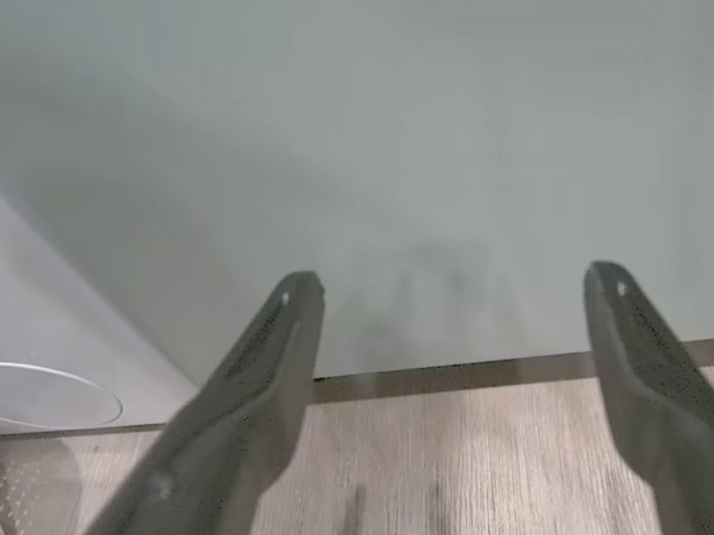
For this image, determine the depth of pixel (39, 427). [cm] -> 51.4
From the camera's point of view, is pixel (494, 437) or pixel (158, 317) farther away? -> pixel (494, 437)
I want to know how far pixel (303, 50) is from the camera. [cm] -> 22.4
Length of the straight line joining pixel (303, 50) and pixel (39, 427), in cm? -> 40.8
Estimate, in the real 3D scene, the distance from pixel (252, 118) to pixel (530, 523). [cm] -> 33.4
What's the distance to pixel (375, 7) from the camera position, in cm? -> 20.8
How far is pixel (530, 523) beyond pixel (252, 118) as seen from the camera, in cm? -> 18.1
